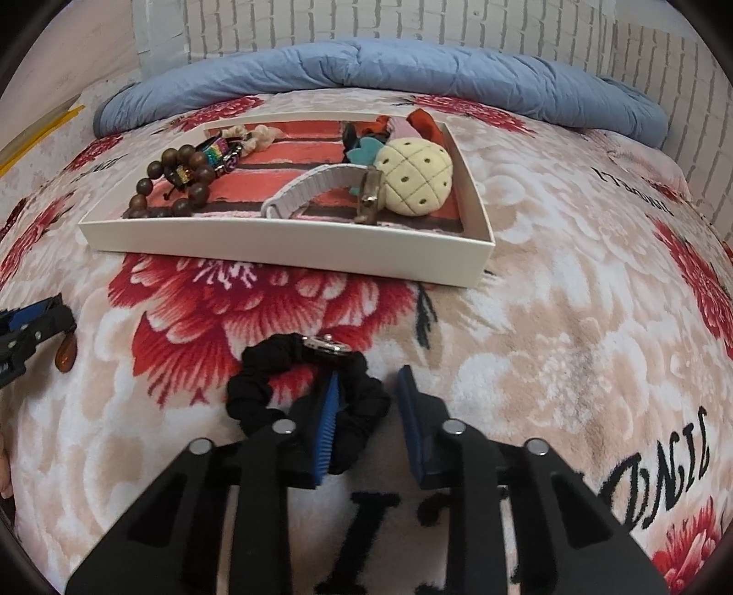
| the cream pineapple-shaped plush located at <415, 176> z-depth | 6.7 in |
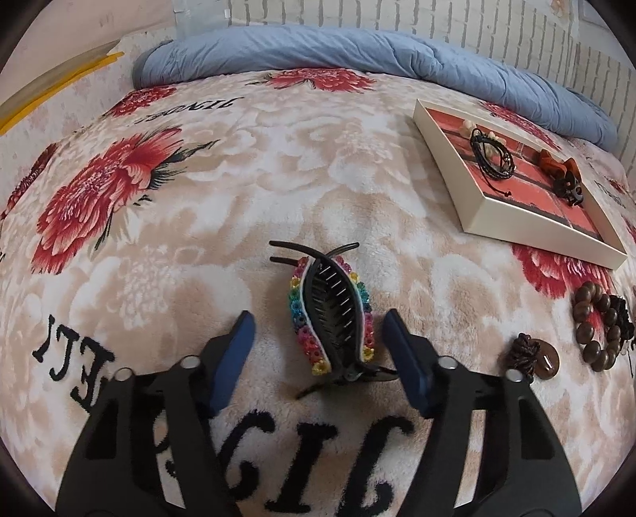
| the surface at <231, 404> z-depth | 3.7 in |
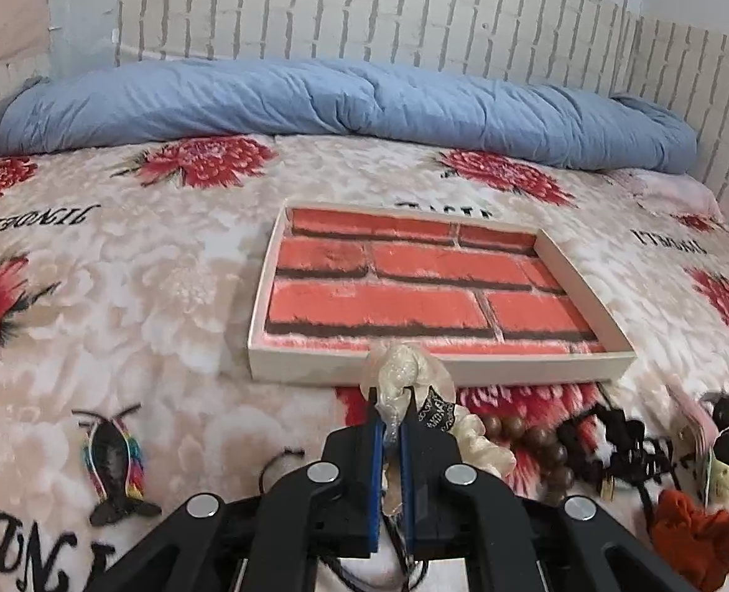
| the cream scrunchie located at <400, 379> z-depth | 4.9 in |
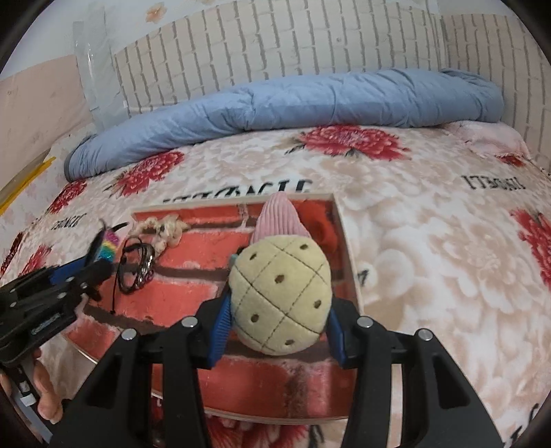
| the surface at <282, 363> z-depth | 5.6 in |
